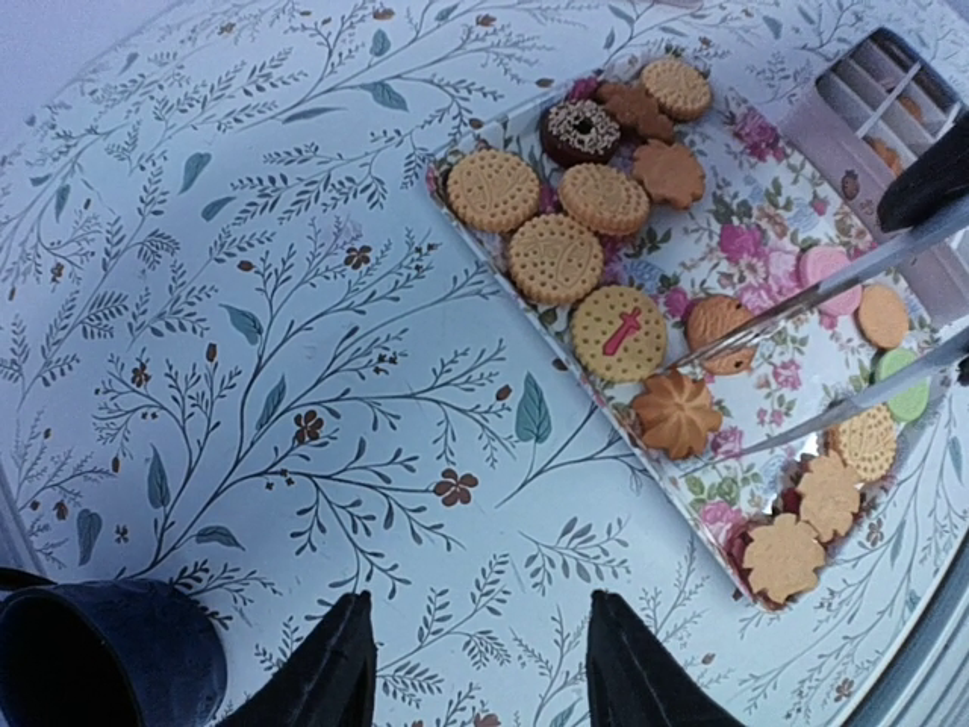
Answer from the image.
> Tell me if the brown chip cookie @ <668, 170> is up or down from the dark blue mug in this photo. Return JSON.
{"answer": "up"}
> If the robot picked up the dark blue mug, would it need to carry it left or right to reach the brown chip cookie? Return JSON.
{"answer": "right"}
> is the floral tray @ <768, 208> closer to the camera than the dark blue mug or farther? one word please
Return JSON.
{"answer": "farther"}
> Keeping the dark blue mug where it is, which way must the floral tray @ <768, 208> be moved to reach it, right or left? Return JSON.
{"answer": "left"}
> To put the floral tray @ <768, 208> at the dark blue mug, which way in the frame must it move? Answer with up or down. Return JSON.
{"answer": "down"}
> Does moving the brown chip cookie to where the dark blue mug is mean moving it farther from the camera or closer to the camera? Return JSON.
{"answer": "closer"}
